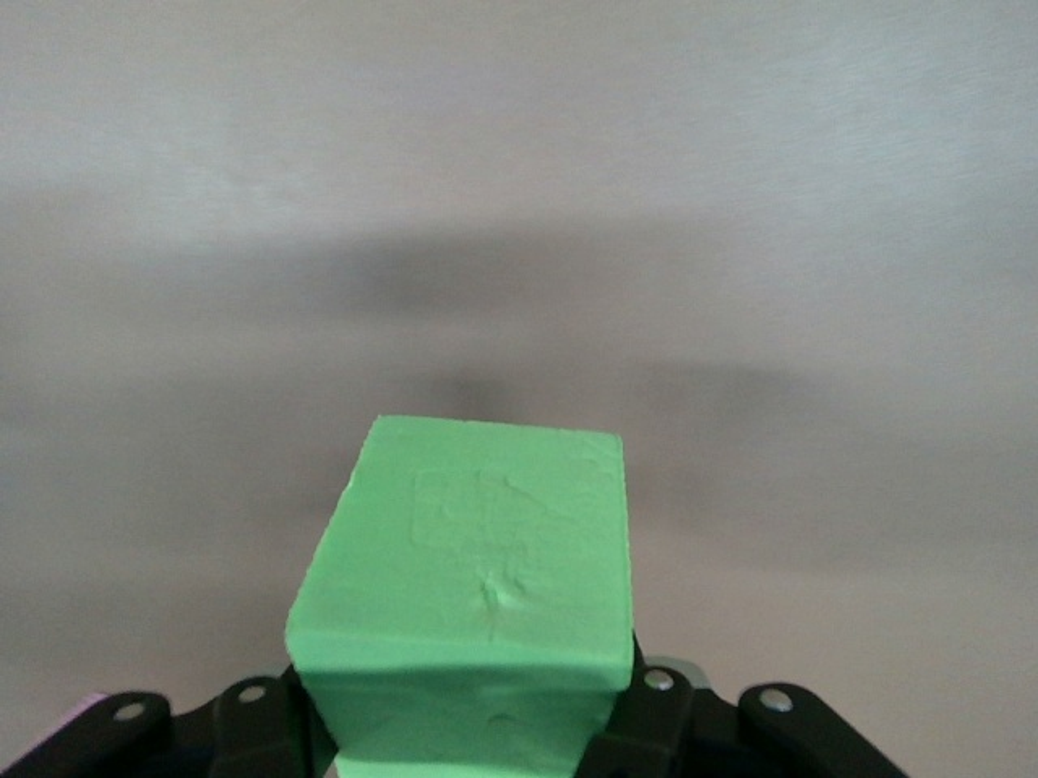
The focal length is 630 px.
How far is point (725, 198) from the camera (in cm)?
21.3
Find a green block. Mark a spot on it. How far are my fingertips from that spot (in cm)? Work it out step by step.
Where the fingertips would meet: at (481, 619), depth ≈ 16.4 cm
Green block: at (459, 631), depth ≈ 10.2 cm
Ahead = object depth − fingertip depth = 10.2 − 16.4 = -6.2 cm
Right of the fingertips ≈ 0.0 cm
Down from the fingertips ≈ -2.1 cm
Distance = √(ahead² + right² + down²) = √((-6.2)² + 0.0² + (-2.1)²) = 6.5 cm
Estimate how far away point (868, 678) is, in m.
0.254
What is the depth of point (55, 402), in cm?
29.4
